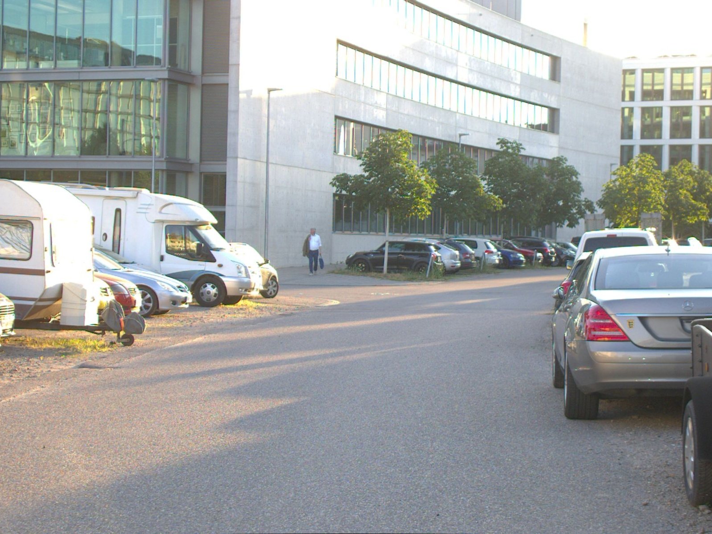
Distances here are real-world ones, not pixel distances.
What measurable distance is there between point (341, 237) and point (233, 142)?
9.62m

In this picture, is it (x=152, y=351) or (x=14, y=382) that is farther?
(x=152, y=351)

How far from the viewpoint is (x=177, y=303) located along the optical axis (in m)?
30.9

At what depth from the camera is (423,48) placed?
78812 mm

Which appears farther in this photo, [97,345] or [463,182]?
[463,182]

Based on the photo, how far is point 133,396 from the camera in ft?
50.7

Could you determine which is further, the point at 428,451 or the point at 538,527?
the point at 428,451

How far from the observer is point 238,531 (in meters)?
8.12

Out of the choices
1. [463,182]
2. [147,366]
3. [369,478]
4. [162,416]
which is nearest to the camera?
[369,478]

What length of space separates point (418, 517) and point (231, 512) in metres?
1.08

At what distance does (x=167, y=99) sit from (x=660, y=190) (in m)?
18.7

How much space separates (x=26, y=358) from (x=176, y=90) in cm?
3989

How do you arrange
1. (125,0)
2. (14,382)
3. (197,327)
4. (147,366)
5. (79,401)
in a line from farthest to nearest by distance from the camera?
(125,0), (197,327), (147,366), (14,382), (79,401)

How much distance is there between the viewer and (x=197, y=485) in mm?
9782

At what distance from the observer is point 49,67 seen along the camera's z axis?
6077cm

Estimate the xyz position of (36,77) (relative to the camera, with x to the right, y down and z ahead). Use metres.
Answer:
(-12.80, -7.56, 60.97)

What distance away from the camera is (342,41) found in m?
67.7

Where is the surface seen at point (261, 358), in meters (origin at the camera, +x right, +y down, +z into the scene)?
(-1.29, 1.23, 20.78)

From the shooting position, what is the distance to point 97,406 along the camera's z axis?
14394mm

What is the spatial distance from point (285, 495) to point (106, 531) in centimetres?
148

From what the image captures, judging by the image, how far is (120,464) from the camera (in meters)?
10.6

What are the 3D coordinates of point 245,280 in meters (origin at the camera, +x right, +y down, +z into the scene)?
(-2.57, 0.30, 35.62)

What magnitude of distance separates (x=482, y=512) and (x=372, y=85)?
63.7 meters
